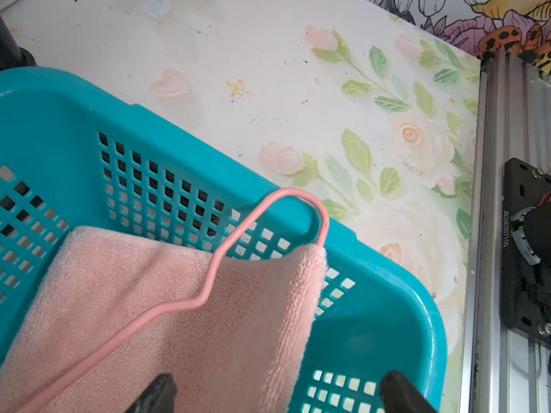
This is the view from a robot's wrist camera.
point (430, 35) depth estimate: 457 millimeters.
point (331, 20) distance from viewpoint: 419 millimeters.
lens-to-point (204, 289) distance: 178 millimeters.
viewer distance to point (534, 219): 302 millimeters.
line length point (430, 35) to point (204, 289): 478 millimeters.
